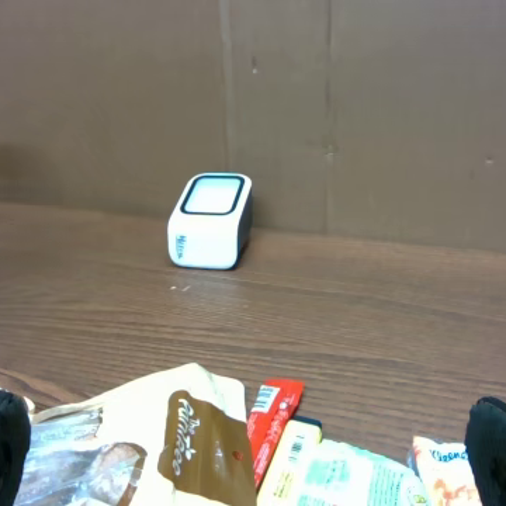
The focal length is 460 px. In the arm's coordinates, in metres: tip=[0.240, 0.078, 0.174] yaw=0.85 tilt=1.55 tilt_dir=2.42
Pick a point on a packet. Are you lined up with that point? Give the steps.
Packet: pixel (440, 463)
Going straight down, the gripper lands: below the image
Offset right in the image ~ 0.104 m
Offset up in the image ~ 0.117 m
Image right, in the arm's axes = (cos(yaw), sin(yaw)) = (cos(0.85), sin(0.85)) = (0.660, 0.751)
Image up, in the arm's axes = (-sin(yaw), cos(yaw)) = (-0.751, 0.660)
Move = offset right * image right + offset up * image up = 0.104 * (0.660, 0.751) + 0.117 * (-0.751, 0.660) = (-0.019, 0.155) m
Goal = tip + move = (0.240, 0.078) + (-0.019, 0.155) = (0.221, 0.233) m
Length of the move = sqrt((-0.019)**2 + 0.155**2) = 0.156 m
Lined up (within 0.02 m)? 0.156 >= 0.02, so no
